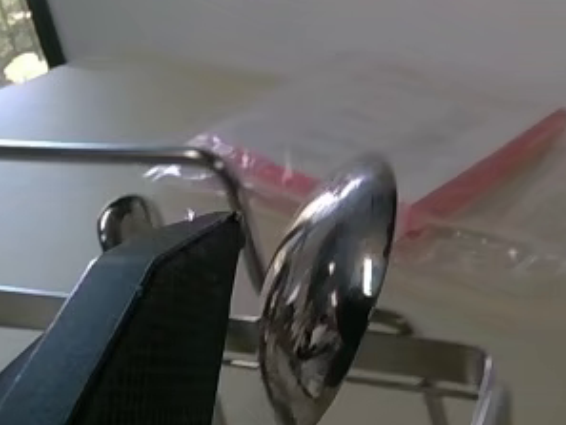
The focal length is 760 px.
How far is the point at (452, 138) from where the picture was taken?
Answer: around 54.2 centimeters
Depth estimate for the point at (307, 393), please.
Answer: around 14.2 centimeters
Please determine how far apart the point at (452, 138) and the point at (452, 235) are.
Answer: around 12.8 centimeters
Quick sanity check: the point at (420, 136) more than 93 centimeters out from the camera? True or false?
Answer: false
